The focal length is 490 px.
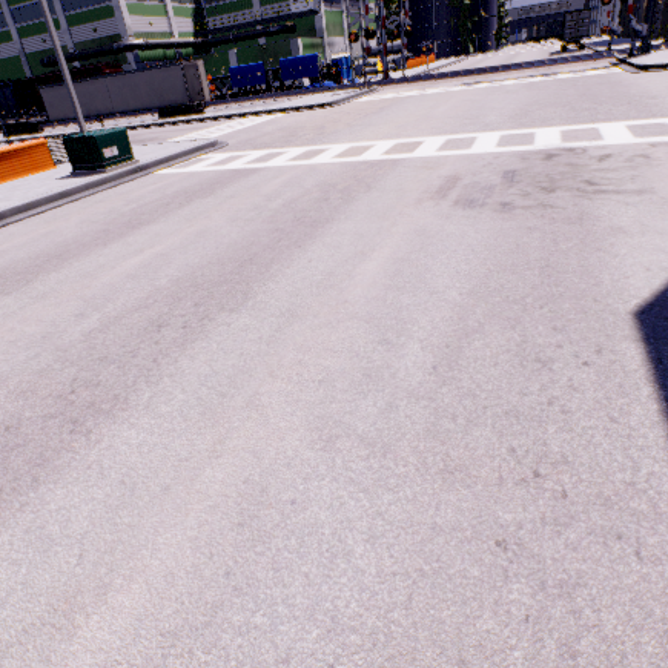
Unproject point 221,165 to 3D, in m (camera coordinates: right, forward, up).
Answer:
(-3.41, 14.49, 5.13)

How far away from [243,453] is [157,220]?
7.37m

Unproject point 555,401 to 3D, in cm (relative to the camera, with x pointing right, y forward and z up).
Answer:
(152, 351, -46)

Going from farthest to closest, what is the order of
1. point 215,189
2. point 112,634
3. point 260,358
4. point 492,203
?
point 215,189, point 492,203, point 260,358, point 112,634

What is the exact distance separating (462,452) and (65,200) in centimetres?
1258

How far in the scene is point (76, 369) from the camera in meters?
4.62

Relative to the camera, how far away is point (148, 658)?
7.39 feet

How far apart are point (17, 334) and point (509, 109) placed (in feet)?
56.6

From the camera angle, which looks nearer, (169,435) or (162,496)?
(162,496)

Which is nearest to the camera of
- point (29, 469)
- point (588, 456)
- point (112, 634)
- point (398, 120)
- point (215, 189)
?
point (112, 634)

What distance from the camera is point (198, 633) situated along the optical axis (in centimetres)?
233

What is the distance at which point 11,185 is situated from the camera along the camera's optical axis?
1452 centimetres

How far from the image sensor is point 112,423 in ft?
12.5

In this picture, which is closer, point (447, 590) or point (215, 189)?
point (447, 590)

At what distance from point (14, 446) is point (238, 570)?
228cm

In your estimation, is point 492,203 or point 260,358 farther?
point 492,203

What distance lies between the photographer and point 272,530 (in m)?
2.79

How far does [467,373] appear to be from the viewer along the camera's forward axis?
3.89 m

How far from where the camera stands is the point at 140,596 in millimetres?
2518

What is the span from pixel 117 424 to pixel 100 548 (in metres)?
1.19

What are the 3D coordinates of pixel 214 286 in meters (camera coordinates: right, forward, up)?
(-1.51, 6.07, 0.61)

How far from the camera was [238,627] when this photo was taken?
7.67ft

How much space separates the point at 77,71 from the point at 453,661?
60.9 meters
